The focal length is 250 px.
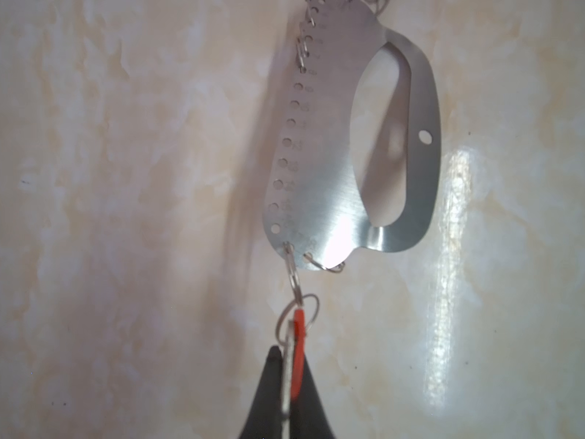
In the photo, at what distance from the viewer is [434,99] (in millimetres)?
147

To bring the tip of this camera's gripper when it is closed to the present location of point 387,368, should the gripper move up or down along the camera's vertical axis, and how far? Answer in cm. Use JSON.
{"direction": "down", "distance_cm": 3.1}

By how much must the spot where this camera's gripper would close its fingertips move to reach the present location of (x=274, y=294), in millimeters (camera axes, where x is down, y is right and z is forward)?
(-8, -7, 58)

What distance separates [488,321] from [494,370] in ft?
0.084

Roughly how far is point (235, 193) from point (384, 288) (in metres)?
0.105

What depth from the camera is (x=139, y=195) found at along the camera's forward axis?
16.0cm

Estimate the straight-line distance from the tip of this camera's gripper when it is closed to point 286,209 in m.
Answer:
0.070

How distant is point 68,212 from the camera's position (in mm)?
164

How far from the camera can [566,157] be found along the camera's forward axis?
0.142m

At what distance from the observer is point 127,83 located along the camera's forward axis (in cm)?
16.2

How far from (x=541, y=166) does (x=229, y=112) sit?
0.603ft

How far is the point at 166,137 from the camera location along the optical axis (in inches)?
6.28

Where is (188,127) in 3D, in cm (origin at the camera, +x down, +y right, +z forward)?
(-5.6, -6.8, 15.8)

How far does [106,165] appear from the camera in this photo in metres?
0.162

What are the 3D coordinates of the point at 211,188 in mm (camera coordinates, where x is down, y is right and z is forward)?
(-19, -52, 157)

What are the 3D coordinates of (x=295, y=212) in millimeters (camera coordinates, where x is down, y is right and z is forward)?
(-4, 1, 138)

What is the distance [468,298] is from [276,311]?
0.364 feet

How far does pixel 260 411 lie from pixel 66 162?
198 mm

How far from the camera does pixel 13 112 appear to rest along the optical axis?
169mm

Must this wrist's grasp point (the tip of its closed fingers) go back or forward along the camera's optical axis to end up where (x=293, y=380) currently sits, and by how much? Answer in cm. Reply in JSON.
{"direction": "back", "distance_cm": 1.8}

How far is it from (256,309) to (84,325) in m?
0.120

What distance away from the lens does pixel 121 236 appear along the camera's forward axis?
0.161 m
